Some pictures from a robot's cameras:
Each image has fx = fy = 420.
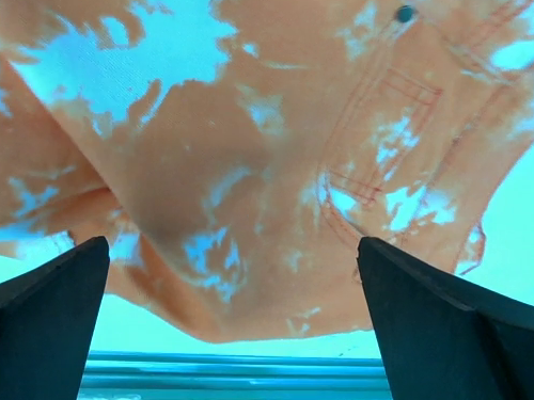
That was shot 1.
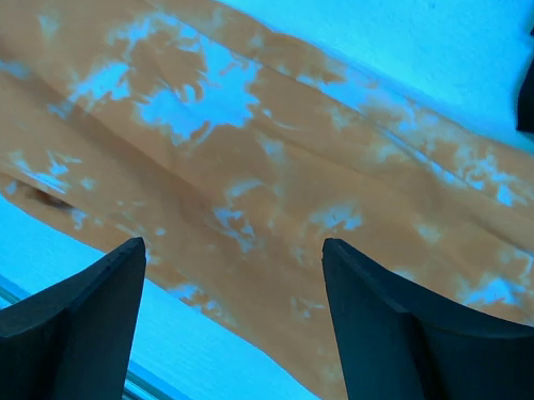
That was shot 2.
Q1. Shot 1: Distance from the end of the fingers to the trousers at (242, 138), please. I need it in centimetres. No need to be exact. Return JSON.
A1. {"value_cm": 5}

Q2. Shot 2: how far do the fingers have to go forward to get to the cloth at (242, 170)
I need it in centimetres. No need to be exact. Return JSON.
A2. {"value_cm": 11}

